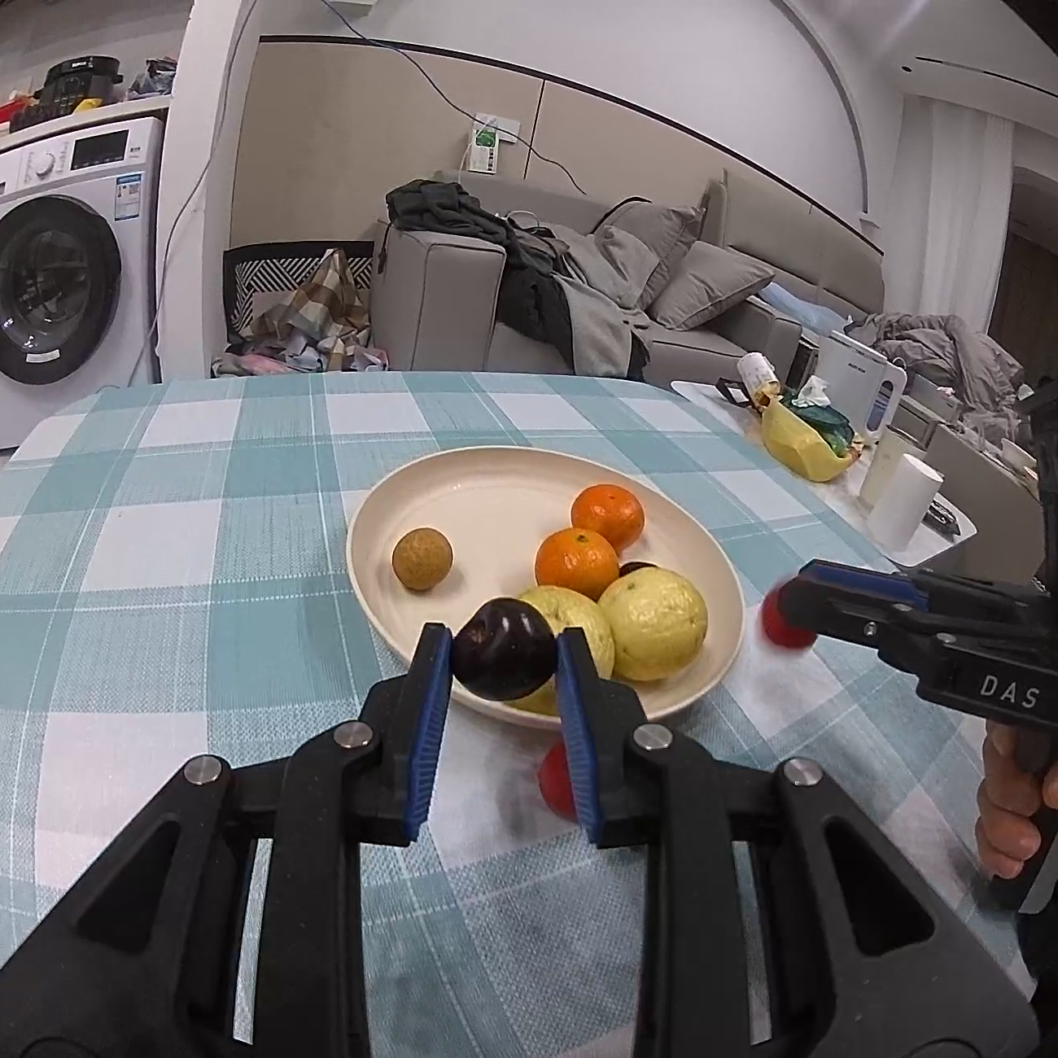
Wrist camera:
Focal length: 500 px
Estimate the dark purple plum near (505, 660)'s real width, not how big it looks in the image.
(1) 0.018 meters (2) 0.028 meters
2
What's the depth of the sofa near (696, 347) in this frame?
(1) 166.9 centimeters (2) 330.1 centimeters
1
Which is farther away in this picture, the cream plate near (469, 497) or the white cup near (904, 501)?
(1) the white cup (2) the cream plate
1
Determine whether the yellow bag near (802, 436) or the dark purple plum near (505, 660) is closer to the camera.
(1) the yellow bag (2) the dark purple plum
2
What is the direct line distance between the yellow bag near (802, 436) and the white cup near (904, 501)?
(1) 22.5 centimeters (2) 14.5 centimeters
1
